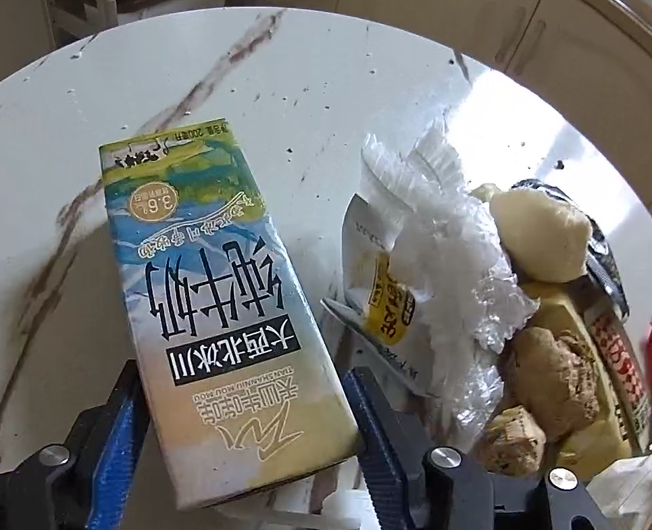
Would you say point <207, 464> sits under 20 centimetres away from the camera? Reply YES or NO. YES
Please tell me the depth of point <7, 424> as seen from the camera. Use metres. 0.124 metres
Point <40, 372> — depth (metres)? 0.139 metres
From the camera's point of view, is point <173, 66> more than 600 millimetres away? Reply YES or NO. NO
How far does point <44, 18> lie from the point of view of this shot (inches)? 27.2 inches
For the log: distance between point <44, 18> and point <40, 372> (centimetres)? 96.0 centimetres
